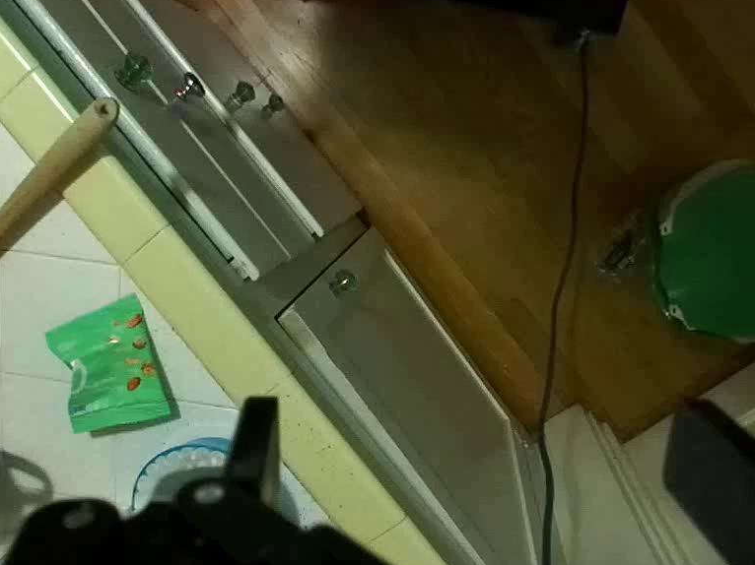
Suppose a half-photo thumbnail must include the green packet at (103, 345). Which half, right or left, should it show? left
Would a gripper nudging the green packet at (103, 345) straight to the image's closest side edge push it right or left? left
